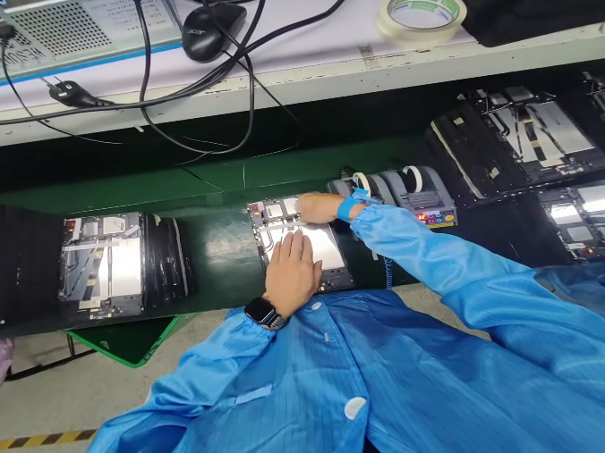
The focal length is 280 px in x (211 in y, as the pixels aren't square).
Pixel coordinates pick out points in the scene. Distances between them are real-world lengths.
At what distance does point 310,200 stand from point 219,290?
44.0cm

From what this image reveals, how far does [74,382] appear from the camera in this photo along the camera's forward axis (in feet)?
4.621

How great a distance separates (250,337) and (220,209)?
0.439 m

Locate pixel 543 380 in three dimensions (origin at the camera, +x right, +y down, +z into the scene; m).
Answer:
(0.177, 0.149, 0.244)

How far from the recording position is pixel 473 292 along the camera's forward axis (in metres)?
0.351

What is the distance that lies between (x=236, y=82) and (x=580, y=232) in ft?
1.963

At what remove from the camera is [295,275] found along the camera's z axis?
0.461 m

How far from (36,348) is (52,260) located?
1433 millimetres

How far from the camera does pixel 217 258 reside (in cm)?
71.5

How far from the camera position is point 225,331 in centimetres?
41.5

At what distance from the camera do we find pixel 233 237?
0.727 metres

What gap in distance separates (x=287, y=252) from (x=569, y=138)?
0.548 meters

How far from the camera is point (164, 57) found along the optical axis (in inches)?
12.28

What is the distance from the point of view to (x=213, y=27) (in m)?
0.282

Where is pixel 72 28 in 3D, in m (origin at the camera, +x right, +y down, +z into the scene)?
(-0.260, -0.296, 0.264)

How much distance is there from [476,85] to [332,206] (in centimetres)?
40.9

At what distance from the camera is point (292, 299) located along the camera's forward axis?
1.455 feet

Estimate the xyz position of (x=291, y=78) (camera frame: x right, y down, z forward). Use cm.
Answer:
(-1.2, -22.9, 30.6)
